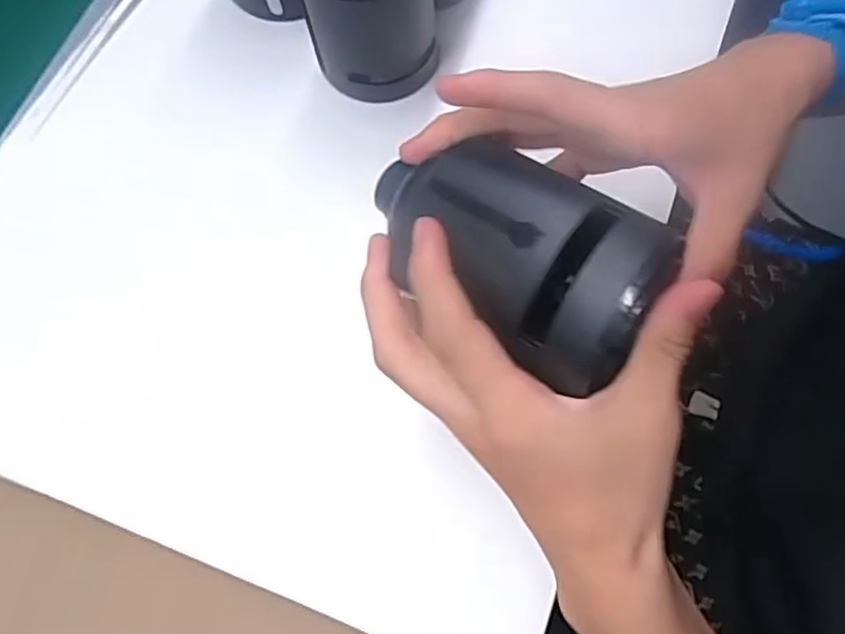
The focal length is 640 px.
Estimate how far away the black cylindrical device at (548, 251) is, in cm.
23.7
